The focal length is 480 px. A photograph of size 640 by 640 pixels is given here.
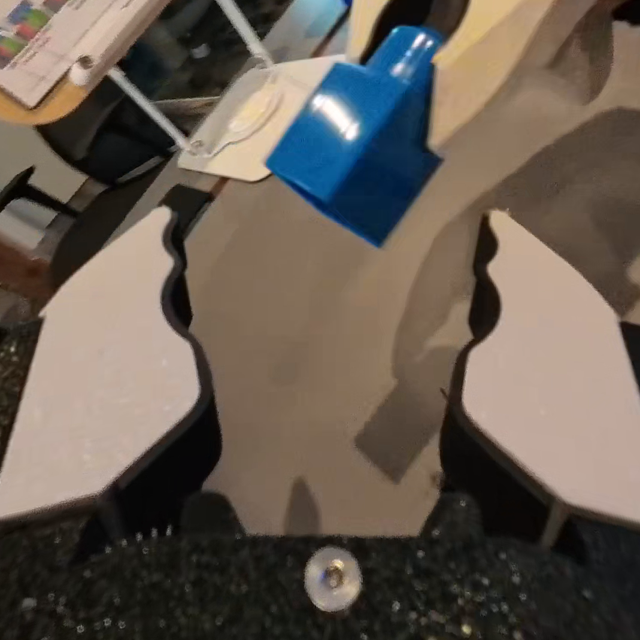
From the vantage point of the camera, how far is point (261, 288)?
1.218ft

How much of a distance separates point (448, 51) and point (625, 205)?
16.5 cm

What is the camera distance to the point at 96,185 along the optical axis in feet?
11.18

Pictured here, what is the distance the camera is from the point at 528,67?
0.360ft

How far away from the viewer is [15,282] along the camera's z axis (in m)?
2.29

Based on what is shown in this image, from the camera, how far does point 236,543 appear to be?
0.06 m

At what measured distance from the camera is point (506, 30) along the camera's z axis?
105mm

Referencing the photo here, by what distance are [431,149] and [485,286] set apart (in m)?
0.05

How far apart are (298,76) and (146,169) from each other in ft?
4.28

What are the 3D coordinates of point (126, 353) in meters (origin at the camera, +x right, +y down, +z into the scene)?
(-0.032, 0.005, 0.083)

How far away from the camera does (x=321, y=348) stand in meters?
0.31

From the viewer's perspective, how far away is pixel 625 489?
66 millimetres

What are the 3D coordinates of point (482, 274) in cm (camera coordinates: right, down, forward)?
(3.4, -1.0, 10.0)

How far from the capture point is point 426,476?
23.4 centimetres

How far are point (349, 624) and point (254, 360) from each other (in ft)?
0.96

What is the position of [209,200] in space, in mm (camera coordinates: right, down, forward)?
(-119, -131, 504)
